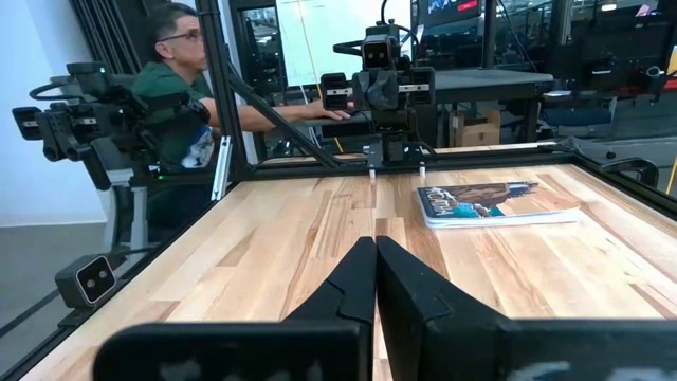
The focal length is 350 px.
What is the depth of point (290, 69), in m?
3.082
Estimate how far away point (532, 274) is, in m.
0.382
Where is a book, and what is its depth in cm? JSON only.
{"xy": [499, 204], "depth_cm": 53.9}
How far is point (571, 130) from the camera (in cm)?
314.6
